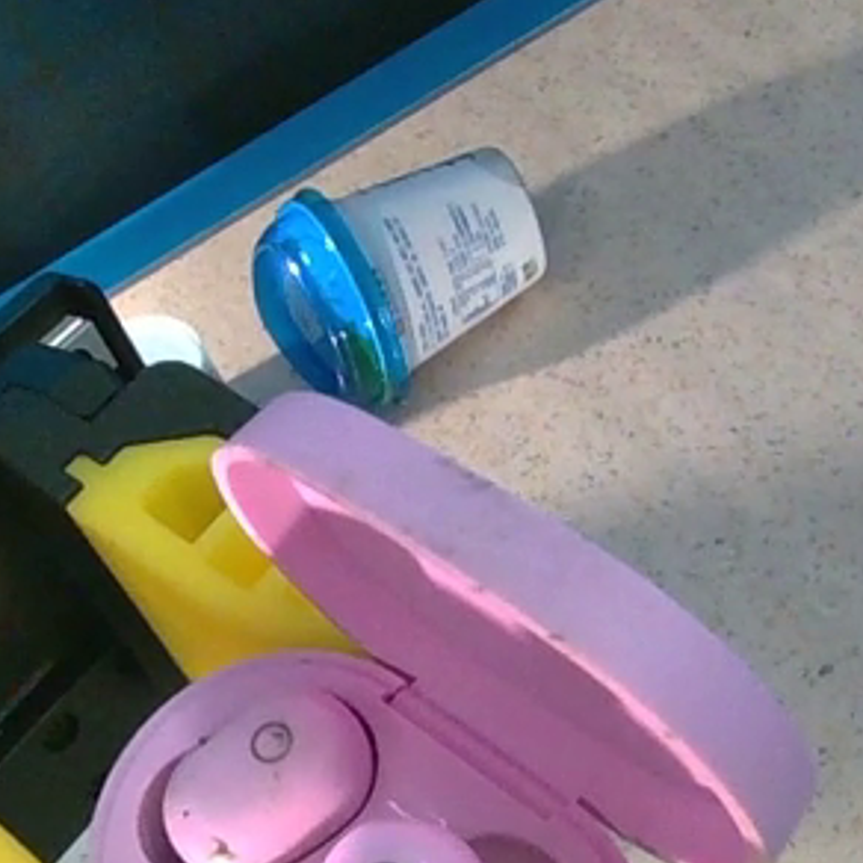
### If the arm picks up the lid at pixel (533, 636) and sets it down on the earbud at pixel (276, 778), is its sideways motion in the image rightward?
no

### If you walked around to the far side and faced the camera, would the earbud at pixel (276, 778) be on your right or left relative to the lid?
right

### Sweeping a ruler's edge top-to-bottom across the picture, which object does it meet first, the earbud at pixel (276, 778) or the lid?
the lid

